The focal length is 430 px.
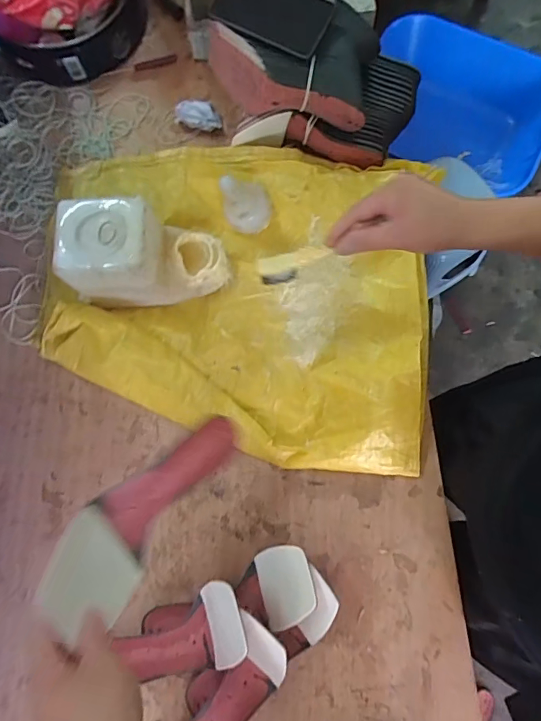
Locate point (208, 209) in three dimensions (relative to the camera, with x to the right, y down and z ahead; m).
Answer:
(-0.094, -0.229, 0.655)

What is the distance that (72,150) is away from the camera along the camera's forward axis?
703 mm

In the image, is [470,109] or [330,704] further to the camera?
[470,109]

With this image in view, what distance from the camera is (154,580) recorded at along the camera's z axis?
0.56 meters

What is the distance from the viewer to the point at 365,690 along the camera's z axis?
0.53m

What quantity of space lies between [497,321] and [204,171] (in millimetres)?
1057

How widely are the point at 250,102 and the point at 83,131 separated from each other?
1.000 feet

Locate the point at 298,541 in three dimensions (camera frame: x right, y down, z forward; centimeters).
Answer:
(3.7, 23.7, 56.3)

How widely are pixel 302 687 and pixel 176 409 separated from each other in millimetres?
377

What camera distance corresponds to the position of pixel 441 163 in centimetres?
117.0

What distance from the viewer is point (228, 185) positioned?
529mm

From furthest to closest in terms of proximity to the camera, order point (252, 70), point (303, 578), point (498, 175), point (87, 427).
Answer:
point (498, 175) > point (87, 427) > point (252, 70) > point (303, 578)

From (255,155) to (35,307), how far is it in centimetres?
40.0

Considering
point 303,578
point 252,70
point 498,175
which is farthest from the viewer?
point 498,175

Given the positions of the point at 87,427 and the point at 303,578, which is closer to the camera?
the point at 303,578

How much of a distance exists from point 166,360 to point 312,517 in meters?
0.29

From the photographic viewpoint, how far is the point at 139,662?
0.51m

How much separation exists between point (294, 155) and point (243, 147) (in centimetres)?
7.7

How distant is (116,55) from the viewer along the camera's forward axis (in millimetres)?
724

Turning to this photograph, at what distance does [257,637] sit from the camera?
455mm

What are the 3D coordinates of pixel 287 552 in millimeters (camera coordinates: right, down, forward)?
(20, 225, 506)

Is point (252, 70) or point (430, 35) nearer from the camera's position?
point (252, 70)

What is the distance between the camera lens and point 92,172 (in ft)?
2.22
